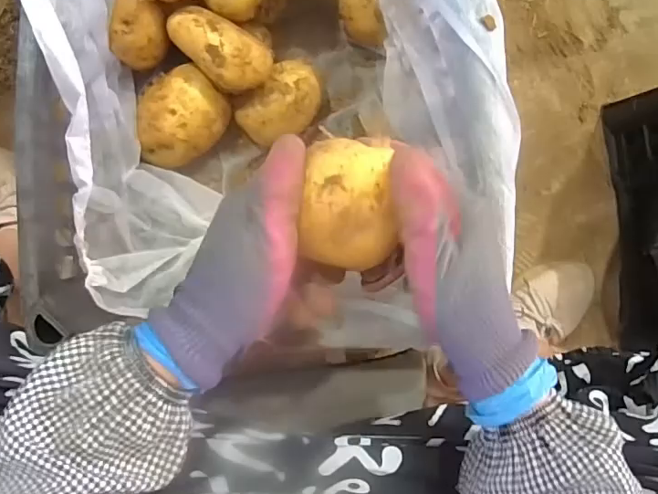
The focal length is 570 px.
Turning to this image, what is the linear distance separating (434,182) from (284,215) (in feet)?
0.26

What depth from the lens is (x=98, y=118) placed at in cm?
47.5

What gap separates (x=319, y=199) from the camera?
292 mm

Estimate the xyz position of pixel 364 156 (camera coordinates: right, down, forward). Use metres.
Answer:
(0.018, -0.047, 0.290)

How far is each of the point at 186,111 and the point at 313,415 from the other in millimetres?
315

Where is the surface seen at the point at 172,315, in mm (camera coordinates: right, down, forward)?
(-80, 35, 280)

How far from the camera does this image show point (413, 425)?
17.55 inches

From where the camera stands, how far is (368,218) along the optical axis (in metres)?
0.29

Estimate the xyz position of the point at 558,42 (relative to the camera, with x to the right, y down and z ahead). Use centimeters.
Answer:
(30.3, -27.4, 66.6)

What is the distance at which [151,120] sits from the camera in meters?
0.55

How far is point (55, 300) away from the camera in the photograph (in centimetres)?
35.9

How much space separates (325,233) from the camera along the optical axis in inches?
11.67

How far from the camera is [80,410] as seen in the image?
0.25 m

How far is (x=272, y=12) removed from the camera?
1.891 feet
